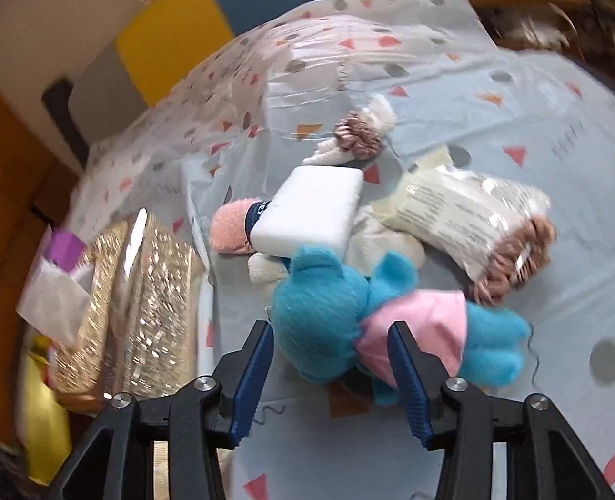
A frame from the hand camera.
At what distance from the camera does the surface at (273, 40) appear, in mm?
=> 473 mm
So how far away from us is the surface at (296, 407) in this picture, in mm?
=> 187 mm
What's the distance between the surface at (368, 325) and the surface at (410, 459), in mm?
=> 93 mm
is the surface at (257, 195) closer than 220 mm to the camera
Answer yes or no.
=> No
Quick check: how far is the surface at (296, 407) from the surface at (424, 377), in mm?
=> 139 mm
